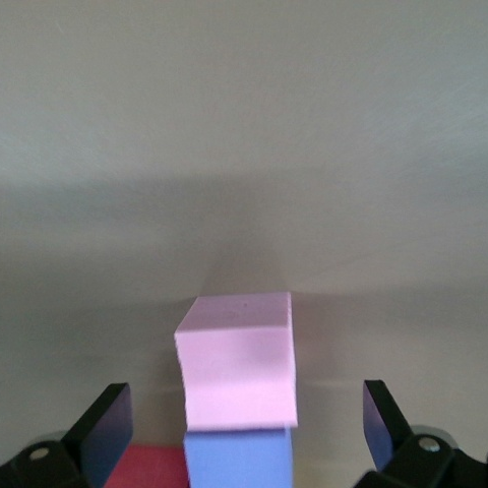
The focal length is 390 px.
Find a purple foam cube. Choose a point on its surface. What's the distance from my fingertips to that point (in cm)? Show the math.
Where the fingertips would meet: at (248, 388), depth ≈ 16.4 cm
Purple foam cube: at (239, 376), depth ≈ 21.6 cm
Ahead = object depth - fingertip depth = 21.6 - 16.4 = 5.2 cm
Right of the fingertips ≈ -0.8 cm
Down from the fingertips ≈ 1.2 cm
Distance = √(ahead² + right² + down²) = √(5.2² + (-0.8)² + 1.2²) = 5.4 cm
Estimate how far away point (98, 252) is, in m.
0.27
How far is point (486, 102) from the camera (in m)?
0.24
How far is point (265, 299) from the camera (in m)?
0.26
